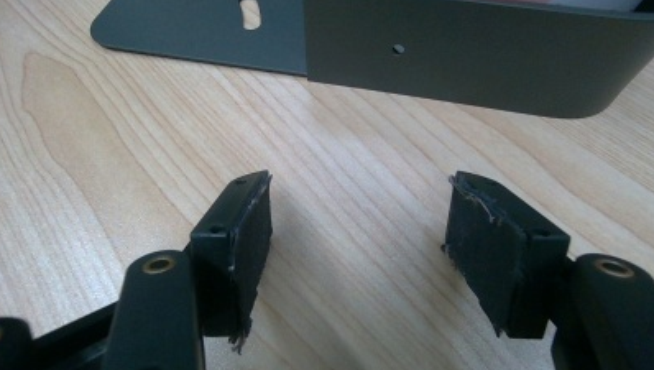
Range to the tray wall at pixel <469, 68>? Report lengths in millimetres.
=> About 121 millimetres
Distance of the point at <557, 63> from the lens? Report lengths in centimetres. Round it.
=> About 11 centimetres
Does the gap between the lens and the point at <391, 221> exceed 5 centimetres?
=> Yes
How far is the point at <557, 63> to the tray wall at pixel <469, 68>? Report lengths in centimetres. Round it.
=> About 3 centimetres
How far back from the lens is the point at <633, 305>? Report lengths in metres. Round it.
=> About 0.05 metres
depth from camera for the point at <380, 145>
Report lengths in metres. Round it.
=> About 0.13 metres
